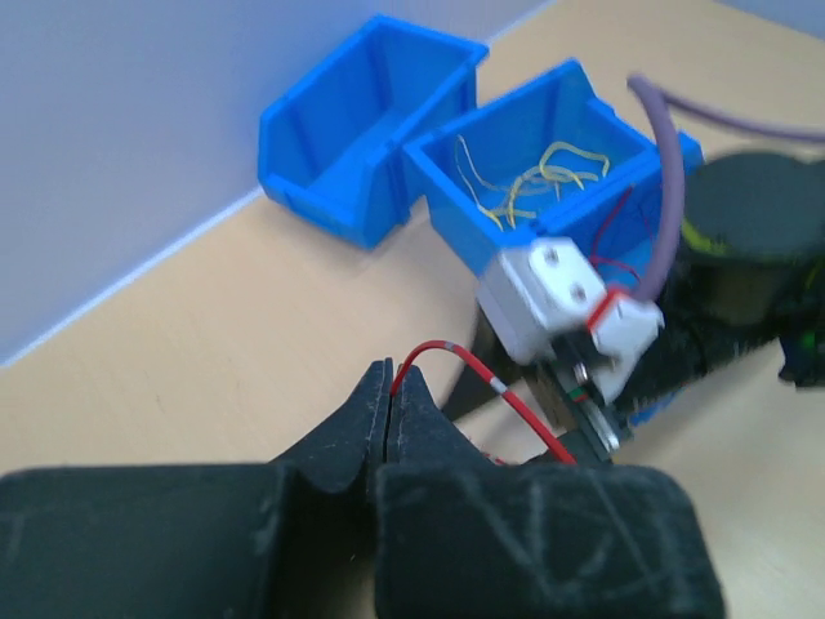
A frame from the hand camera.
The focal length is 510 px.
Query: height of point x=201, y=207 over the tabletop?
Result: 2.2 centimeters
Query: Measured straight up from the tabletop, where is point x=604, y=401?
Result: 19.9 centimeters
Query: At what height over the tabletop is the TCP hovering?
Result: 29.3 centimeters
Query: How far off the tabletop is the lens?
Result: 43.0 centimeters
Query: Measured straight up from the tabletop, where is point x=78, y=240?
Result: 7.2 centimeters
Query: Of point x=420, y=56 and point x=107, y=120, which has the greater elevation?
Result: point x=107, y=120
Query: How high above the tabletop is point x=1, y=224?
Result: 12.6 centimeters
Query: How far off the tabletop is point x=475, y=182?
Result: 3.6 centimeters
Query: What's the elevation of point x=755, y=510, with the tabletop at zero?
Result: 0.0 centimeters
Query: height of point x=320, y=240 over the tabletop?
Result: 0.0 centimeters
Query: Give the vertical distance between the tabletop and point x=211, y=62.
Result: 15.7 centimeters
